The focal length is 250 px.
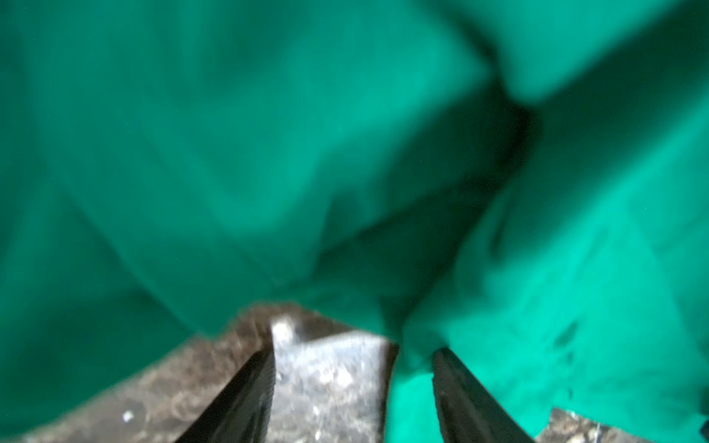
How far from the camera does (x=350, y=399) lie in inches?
4.23

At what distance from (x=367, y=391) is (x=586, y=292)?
0.10 m

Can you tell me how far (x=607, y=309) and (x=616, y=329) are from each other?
0.02m

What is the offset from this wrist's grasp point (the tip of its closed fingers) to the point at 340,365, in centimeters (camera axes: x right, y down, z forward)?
(-0.5, 0.5, 0.7)

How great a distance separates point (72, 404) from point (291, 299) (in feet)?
0.25

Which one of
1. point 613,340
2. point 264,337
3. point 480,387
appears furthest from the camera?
point 613,340

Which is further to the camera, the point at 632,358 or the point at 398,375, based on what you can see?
the point at 632,358

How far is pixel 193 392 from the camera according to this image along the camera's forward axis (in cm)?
9.3

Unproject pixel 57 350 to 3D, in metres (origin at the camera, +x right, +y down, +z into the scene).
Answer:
(-0.091, 0.038, 0.077)

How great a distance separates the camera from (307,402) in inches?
4.08

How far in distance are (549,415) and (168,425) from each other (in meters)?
0.18

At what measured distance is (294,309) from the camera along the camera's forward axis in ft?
0.30

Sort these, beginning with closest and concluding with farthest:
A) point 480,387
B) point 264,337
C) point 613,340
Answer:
point 480,387, point 264,337, point 613,340

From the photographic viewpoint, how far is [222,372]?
93 millimetres

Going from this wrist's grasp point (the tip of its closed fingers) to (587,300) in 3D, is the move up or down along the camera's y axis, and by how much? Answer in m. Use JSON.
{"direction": "up", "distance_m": 0.019}

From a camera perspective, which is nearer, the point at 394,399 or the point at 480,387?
the point at 480,387

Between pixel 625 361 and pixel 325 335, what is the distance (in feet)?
0.50

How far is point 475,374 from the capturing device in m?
0.11

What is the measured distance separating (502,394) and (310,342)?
9.5 centimetres

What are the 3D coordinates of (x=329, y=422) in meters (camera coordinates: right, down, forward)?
(-0.010, 0.083, 0.108)

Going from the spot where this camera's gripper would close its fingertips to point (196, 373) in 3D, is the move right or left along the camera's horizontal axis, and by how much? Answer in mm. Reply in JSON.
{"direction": "left", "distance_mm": 57}

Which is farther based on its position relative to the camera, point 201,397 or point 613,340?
point 613,340

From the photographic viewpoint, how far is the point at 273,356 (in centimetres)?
9.4

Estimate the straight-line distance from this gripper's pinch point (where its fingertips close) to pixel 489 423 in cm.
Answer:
4.9

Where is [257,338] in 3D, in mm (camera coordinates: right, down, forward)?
(-35, 41, 92)

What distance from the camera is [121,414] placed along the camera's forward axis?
0.292 ft

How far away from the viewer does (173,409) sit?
0.09 metres
